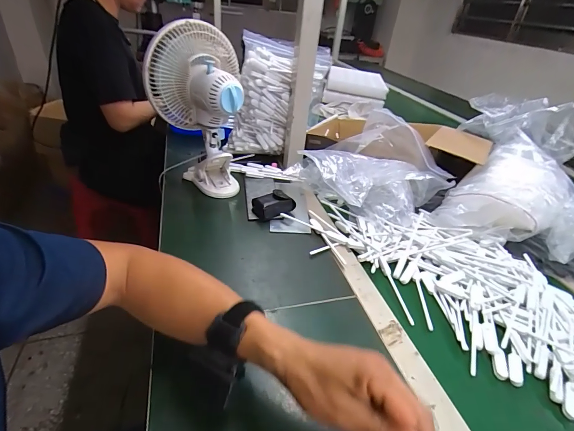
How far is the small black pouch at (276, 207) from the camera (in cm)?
67.0
